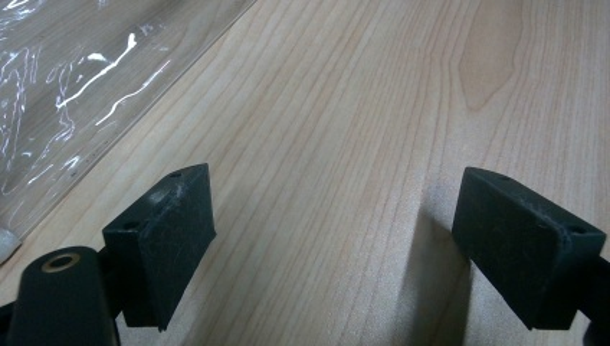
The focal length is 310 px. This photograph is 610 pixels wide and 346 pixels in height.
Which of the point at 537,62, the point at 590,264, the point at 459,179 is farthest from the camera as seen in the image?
the point at 537,62

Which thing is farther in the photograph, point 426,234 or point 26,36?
point 26,36

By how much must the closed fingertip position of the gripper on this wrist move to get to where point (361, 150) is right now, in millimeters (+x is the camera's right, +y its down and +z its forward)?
(11, -15, 3)

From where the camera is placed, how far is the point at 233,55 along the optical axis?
0.137m

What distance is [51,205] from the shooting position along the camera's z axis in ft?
0.340

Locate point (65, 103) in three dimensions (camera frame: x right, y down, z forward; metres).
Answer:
(-0.095, -0.028, 0.123)

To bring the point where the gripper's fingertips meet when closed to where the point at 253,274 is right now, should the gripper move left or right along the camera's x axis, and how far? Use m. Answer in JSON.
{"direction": "left", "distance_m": 0.026}

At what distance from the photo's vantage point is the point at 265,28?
0.145 metres

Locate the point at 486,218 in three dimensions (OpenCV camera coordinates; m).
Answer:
(0.045, 0.011, 0.077)

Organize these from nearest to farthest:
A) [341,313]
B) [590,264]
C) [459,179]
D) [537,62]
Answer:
[590,264], [341,313], [459,179], [537,62]

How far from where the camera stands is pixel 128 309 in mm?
65

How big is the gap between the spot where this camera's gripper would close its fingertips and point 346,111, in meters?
0.033

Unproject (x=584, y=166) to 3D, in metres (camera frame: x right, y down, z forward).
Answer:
(0.103, -0.002, 0.113)

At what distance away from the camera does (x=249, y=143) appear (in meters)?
0.116

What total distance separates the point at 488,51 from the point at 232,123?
11.9 centimetres

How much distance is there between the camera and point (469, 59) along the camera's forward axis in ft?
0.451

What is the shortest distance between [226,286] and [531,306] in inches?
3.01

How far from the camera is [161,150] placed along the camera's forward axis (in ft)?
0.374

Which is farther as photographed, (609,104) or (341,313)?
(609,104)

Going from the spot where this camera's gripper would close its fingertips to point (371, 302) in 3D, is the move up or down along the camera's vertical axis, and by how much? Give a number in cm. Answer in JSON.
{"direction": "down", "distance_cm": 3.2}

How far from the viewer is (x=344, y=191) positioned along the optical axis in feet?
0.354

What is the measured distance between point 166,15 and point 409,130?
125 mm

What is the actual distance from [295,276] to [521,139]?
100 mm

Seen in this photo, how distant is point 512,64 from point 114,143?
6.63 inches

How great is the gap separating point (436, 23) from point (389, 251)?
114mm

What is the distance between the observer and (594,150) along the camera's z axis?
0.116 meters

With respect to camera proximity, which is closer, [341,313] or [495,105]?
[341,313]
